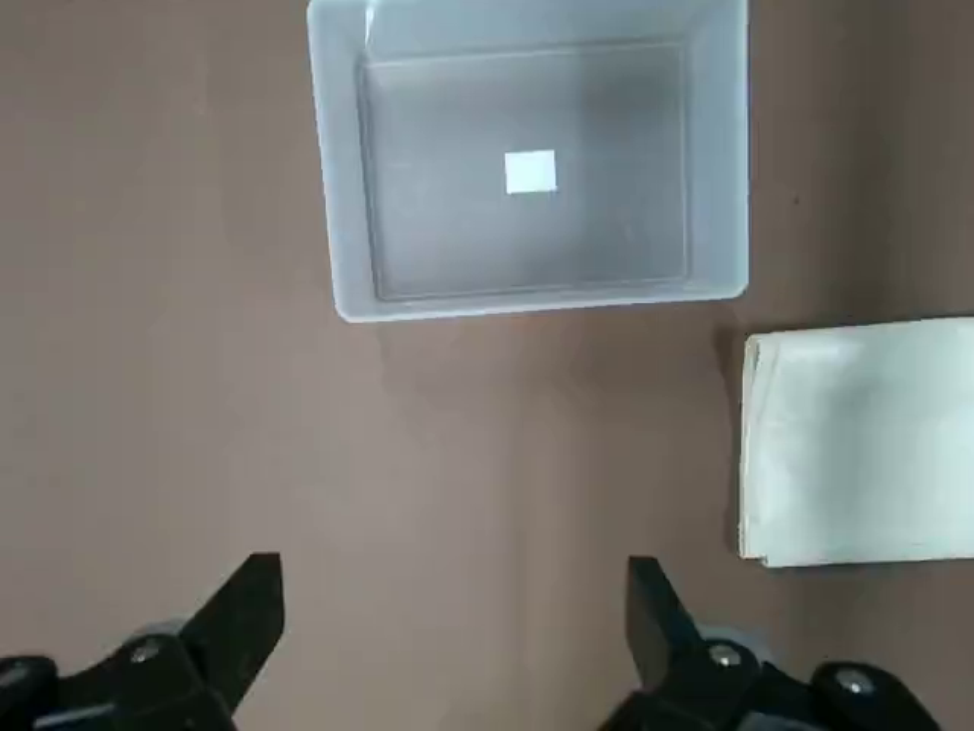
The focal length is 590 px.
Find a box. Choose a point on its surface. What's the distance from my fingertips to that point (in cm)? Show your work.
Where the fingertips would meet: at (458, 565), depth ≈ 15.6 cm
Box: at (528, 153), depth ≈ 54.3 cm
Ahead = object depth − fingertip depth = 54.3 − 15.6 = 38.7 cm
Right of the fingertips ≈ 4.4 cm
Down from the fingertips ≈ -25.4 cm
Total distance = √(ahead² + right² + down²) = √(38.7² + 4.4² + (-25.4)²) = 46.5 cm
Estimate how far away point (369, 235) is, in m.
0.546
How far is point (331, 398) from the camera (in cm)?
57.5
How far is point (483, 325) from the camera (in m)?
0.564
